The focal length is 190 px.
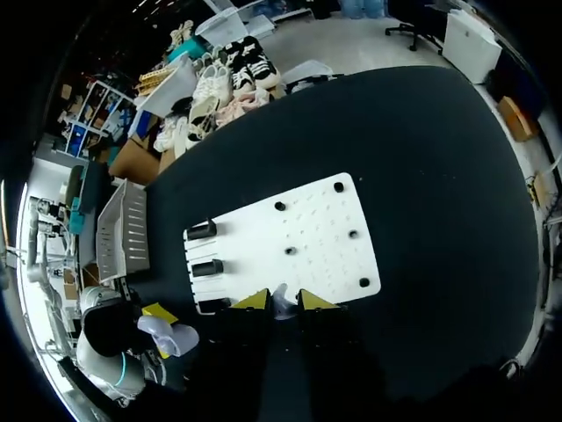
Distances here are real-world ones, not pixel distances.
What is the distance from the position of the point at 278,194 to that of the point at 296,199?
2.6 centimetres

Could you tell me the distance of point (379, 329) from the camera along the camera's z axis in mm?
190

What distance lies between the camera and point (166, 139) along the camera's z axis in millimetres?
737

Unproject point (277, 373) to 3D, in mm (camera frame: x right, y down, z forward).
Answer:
(-11, 247, 226)

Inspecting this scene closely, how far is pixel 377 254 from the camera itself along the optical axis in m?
0.206

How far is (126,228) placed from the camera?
0.319m

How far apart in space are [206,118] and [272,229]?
60.2 cm

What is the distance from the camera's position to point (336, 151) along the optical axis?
0.241m

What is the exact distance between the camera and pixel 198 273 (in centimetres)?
25.6

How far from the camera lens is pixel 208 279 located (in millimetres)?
278

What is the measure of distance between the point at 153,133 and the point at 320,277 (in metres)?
1.974

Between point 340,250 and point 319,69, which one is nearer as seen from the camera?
point 340,250

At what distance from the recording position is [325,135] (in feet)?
0.819

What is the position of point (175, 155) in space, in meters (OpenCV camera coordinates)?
(-0.526, -0.315, 0.738)

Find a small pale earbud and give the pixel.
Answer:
(281, 308)

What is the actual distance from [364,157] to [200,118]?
2.080 feet

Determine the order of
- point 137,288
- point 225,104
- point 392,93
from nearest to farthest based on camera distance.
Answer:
point 392,93 < point 137,288 < point 225,104

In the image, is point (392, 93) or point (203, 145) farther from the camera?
point (203, 145)
